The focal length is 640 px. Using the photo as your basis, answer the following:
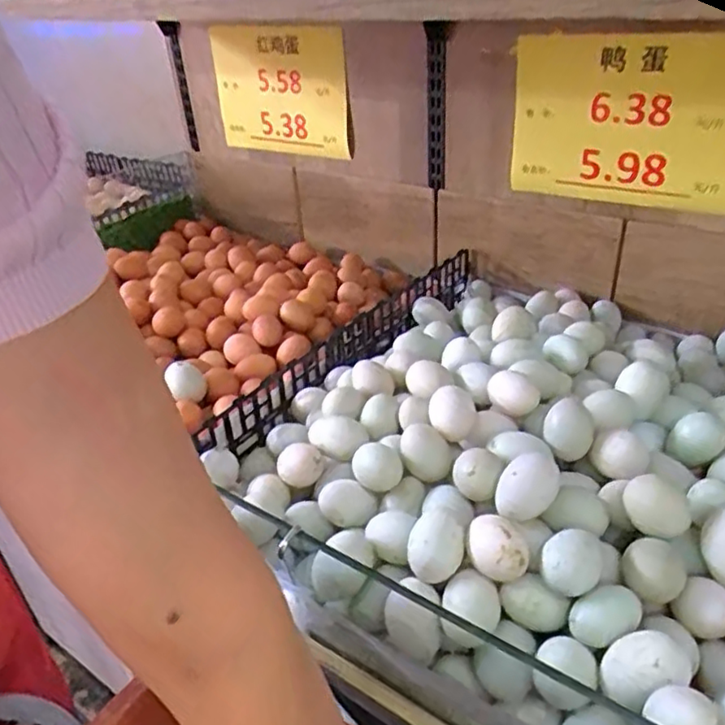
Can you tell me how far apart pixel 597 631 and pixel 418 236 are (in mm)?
712

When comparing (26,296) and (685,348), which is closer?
(26,296)

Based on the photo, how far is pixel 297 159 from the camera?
108.0cm

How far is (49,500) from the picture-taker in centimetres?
21.2

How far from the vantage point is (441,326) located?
853mm

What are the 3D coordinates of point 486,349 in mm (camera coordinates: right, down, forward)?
(144, -16, 742)

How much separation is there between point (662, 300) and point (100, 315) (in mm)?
832

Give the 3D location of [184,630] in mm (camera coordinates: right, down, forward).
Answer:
(-67, 101, 241)

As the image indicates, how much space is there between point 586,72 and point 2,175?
0.646m

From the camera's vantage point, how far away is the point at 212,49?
1.030m

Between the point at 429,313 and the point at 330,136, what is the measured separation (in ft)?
1.107

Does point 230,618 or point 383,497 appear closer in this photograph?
point 230,618

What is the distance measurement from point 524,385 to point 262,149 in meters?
0.704

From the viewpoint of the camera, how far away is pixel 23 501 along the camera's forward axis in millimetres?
215

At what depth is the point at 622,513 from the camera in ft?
1.736

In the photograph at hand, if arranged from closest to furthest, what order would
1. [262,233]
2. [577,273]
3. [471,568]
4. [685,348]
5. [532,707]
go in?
1. [532,707]
2. [471,568]
3. [685,348]
4. [577,273]
5. [262,233]

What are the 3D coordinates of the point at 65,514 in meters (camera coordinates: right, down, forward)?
(-0.100, 0.051, 0.215)

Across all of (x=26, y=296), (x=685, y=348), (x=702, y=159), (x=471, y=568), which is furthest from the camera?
(x=685, y=348)

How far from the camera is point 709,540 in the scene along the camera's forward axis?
0.480 metres

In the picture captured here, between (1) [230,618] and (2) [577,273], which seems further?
(2) [577,273]

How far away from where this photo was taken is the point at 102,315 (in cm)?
22.6

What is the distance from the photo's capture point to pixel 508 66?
2.600 feet

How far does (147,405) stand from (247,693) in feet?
0.420
